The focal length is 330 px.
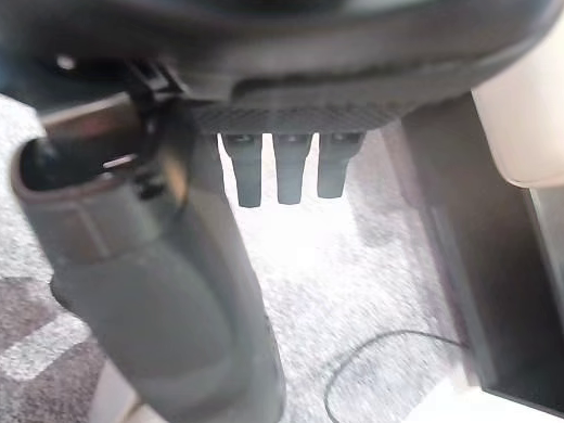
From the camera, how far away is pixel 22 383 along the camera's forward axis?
14.62 inches

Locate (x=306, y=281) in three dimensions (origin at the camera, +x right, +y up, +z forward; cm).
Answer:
(3.9, -11.5, 53.6)

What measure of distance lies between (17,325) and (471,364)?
0.748 metres

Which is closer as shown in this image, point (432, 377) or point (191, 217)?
point (191, 217)

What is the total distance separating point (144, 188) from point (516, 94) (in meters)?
0.489

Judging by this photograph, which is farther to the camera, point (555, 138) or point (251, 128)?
point (555, 138)

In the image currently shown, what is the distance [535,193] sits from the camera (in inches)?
18.76

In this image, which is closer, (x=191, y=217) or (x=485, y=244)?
(x=191, y=217)

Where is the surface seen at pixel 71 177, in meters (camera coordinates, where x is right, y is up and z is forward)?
(-0.039, 0.006, 0.058)

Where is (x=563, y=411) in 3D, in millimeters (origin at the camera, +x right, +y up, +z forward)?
(465, -332, 552)

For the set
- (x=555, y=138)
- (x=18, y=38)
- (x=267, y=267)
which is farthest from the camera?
(x=267, y=267)

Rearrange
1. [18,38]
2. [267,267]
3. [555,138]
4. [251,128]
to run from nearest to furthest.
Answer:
1. [18,38]
2. [251,128]
3. [555,138]
4. [267,267]

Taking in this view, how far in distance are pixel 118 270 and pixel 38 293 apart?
17.67 inches

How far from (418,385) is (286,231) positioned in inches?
14.20

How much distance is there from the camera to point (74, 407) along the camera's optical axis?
1.266ft

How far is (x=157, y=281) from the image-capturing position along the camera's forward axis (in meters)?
0.060

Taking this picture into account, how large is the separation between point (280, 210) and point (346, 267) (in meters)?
0.153

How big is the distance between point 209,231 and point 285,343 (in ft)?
1.589

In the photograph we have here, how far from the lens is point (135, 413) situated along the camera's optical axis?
0.148 metres

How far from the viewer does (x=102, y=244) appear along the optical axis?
0.055 metres

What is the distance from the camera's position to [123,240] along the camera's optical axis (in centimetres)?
5.5

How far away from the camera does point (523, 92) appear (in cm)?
40.9

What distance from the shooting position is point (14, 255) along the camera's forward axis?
0.393 metres
